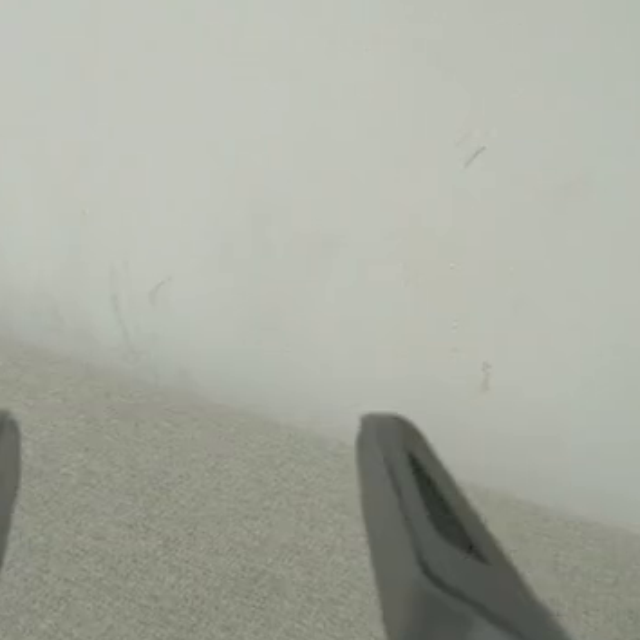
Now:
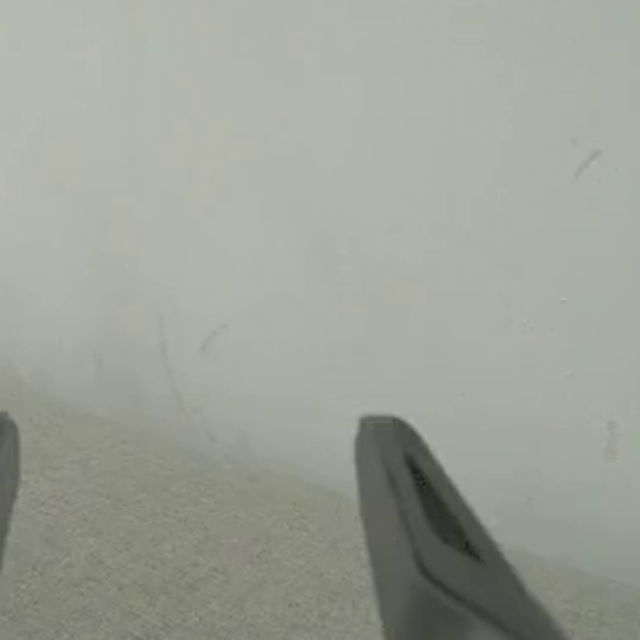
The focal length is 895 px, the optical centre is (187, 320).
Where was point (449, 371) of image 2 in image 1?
[359, 318]
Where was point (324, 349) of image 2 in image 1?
[256, 298]
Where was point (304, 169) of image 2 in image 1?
[244, 145]
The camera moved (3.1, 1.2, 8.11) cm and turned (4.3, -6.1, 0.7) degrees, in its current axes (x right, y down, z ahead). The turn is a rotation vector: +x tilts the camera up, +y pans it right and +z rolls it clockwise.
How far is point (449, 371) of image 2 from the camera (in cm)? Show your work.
Same point in image 1: (359, 318)
Lens distortion: small
With the camera's turn undone = (359, 318) rotated by (-4.3, 6.1, -0.7) degrees = (461, 383)
Disparity in x = 461 - 449 = 12 px
Pixels from centre = 461 - 187 = 274 px
Depth = (focal length * move right - pixels from centre * move ahead) / disparity = (895 * 3.1 - 274 * 8.11) / 12 = (2774.5 - 2222.14) / 12 = 552.36 / 12 = 46.0 cm
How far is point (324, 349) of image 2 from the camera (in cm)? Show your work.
Same point in image 1: (256, 298)
Lens distortion: small
With the camera's turn undone = (256, 298) rotated by (-4.3, 6.1, -0.7) degrees = (353, 364)
Disparity in x = 353 - 324 = 29 px
Pixels from centre = 353 - 187 = 166 px
Depth = (focal length * move right - pixels from centre * move ahead) / disparity = (895 * 3.1 - 166 * 8.11) / 29 = (2774.5 - 1346.26) / 29 = 1428.24 / 29 = 49.2 cm
